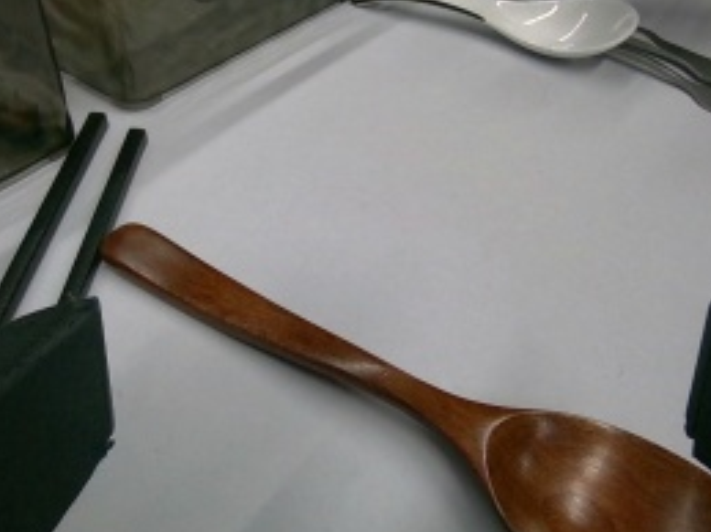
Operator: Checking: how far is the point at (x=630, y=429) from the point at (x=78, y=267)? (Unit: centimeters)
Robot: 15.4
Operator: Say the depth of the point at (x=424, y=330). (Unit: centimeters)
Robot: 16.8
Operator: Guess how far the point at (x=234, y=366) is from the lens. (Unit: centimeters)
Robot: 15.3
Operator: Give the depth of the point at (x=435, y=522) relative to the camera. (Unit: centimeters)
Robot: 13.2
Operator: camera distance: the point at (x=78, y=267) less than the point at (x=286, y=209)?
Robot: Yes.
